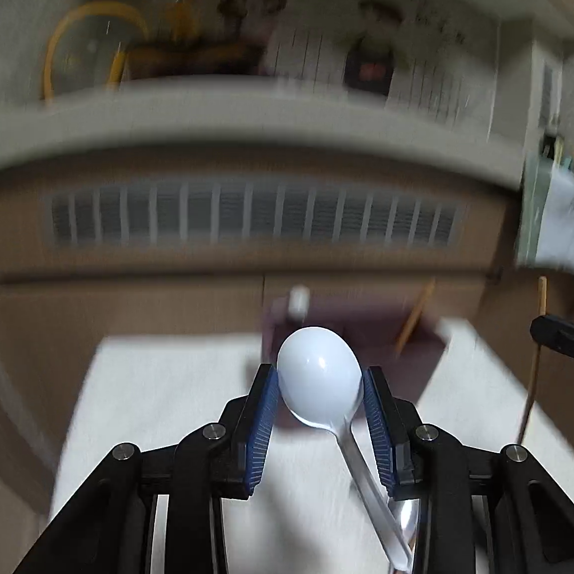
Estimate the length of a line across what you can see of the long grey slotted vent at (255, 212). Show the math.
Real span: about 6.9 cm
Endpoints: (255, 180), (255, 238)
Span in pixels = 238 - 180 = 58 px
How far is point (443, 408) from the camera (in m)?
0.350
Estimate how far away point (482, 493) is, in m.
0.062
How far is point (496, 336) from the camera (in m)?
0.597
